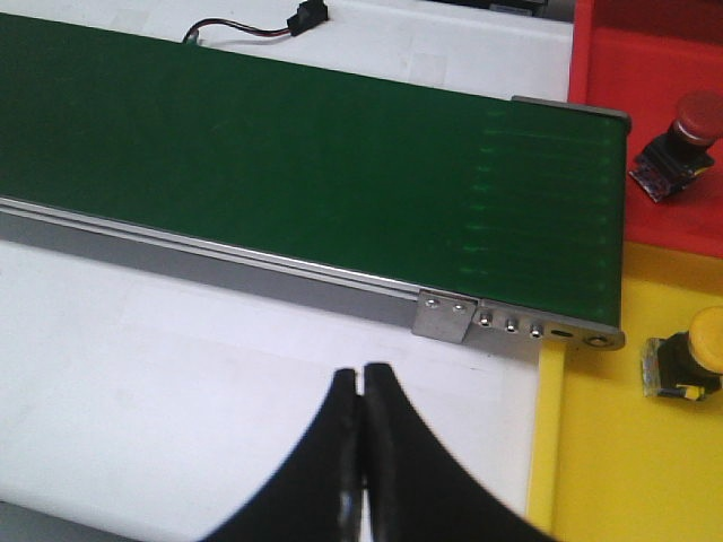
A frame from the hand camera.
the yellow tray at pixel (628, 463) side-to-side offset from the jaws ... Right by 158 millimetres
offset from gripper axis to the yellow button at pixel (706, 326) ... Right by 180 millimetres, down by 64 millimetres
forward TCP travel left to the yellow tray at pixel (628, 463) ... 166 millimetres
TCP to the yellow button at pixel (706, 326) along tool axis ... 159 millimetres
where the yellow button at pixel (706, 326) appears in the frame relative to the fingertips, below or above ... Above
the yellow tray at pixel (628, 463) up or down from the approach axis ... Down
